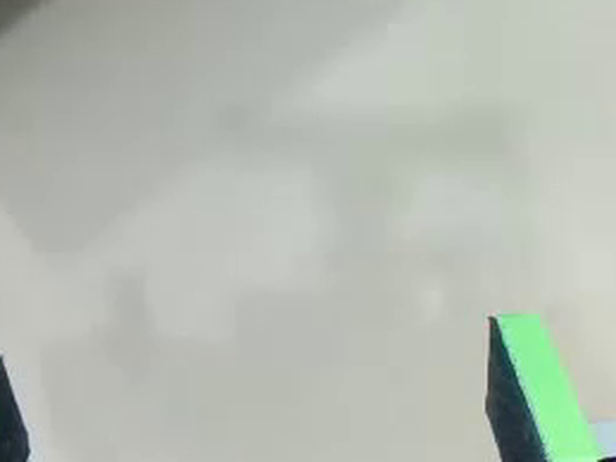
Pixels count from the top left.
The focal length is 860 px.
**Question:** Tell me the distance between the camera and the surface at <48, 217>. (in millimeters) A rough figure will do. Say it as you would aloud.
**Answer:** two hundred fifty-four millimetres

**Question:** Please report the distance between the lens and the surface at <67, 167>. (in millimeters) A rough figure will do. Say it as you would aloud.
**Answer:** two hundred fifty-two millimetres

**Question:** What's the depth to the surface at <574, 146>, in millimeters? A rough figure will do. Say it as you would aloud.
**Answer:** two hundred forty-one millimetres

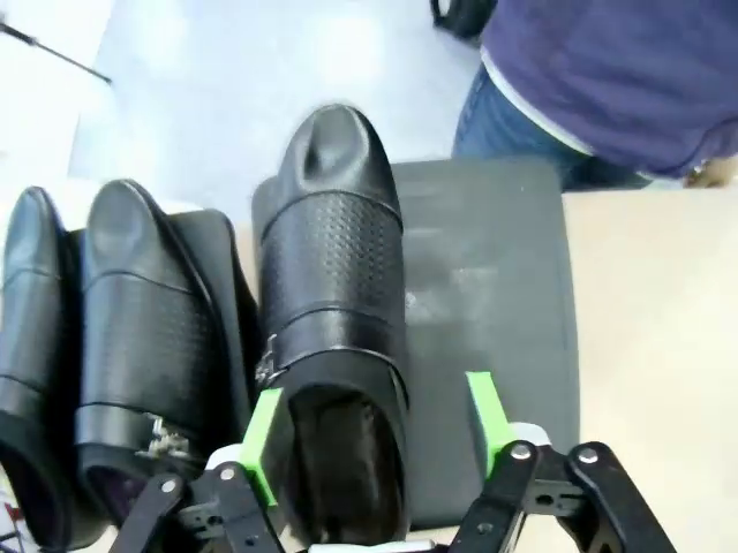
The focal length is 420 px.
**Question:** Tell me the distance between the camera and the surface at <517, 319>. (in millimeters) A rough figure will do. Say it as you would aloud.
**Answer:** two hundred fifty-eight millimetres

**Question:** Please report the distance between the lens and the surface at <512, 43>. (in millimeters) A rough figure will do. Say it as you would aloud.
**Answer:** three hundred fifty-two millimetres

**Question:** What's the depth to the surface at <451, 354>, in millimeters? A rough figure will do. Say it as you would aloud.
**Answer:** two hundred sixty-two millimetres

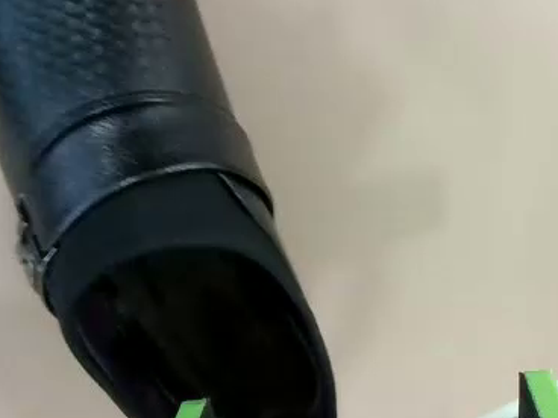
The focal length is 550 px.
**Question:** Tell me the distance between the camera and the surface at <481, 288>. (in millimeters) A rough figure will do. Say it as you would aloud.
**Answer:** two hundred seventy millimetres

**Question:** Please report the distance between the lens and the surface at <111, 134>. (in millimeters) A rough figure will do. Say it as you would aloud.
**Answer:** one hundred thirty-five millimetres

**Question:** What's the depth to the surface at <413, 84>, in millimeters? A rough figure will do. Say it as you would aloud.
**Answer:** two hundred thirty millimetres

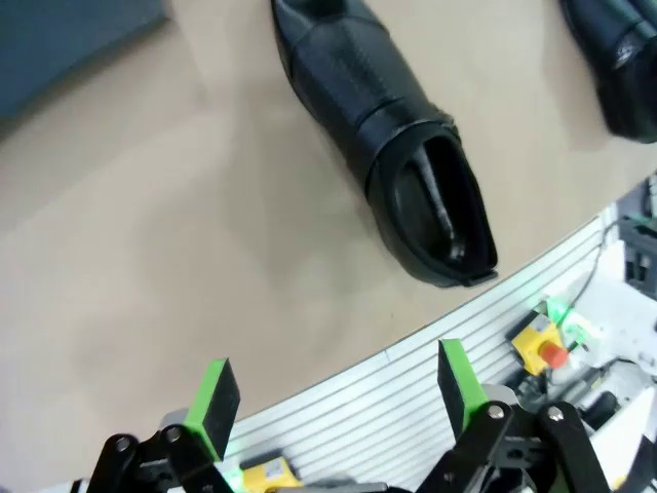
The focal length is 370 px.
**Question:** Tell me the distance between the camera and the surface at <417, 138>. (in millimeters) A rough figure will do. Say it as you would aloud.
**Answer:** two hundred two millimetres

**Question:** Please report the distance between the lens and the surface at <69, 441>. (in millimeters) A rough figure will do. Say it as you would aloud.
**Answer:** three hundred two millimetres

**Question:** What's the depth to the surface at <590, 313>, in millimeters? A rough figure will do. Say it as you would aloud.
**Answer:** five hundred forty millimetres

